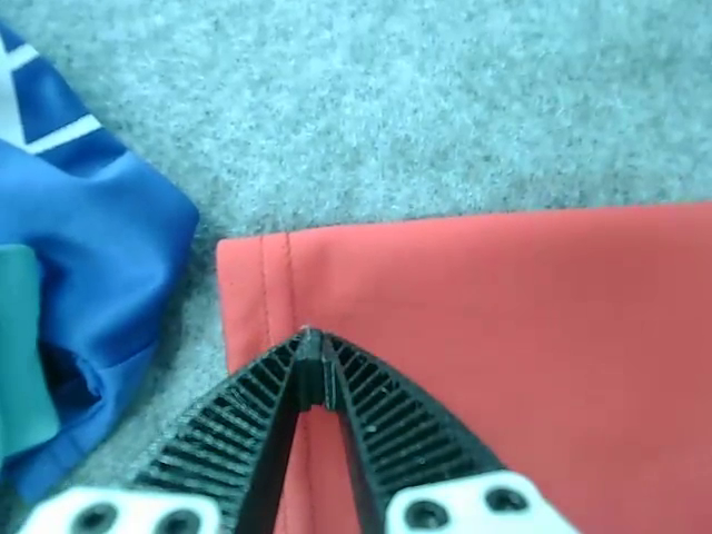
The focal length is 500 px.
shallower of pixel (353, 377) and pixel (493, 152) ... Pixel (353, 377)
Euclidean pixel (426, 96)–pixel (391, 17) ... 0.023 m
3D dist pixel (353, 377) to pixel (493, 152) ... 0.069 m
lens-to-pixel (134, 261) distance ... 0.114 m
